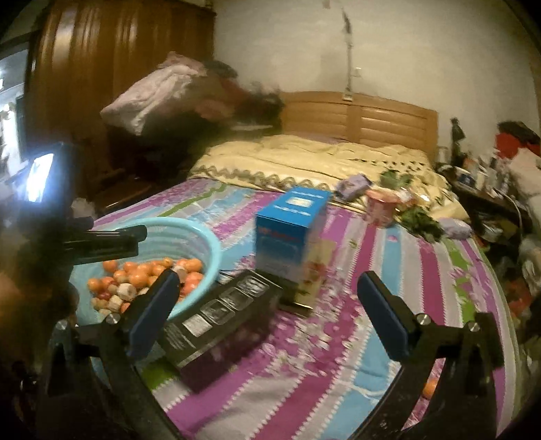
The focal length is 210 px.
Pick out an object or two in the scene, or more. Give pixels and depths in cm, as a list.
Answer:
- basket [199, 238]: 44.3 cm
- flat black box [220, 321]: 24.4 cm
- pink cup [379, 207]: 63.7 cm

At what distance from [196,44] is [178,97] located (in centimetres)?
105.1

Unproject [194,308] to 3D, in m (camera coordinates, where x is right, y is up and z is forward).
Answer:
(-0.102, -0.119, 0.256)

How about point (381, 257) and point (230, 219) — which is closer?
point (381, 257)

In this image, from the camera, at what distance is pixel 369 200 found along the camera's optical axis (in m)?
0.67

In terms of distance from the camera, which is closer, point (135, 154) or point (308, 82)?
point (135, 154)

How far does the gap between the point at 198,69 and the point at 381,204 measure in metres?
1.73

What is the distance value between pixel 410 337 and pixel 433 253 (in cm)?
63.3

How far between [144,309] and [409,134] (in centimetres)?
189.9

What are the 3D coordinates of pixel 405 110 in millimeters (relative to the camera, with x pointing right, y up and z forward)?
(1118, 885, 1313)

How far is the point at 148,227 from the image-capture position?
1.547ft

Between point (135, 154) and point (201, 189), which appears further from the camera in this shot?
point (135, 154)

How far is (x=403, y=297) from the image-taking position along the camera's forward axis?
38.4 cm

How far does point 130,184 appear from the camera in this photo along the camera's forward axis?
1.25 meters

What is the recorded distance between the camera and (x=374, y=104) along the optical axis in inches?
56.25

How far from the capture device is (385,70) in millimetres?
1268

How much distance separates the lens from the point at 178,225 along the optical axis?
1.555 feet

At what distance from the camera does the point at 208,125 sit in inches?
56.82
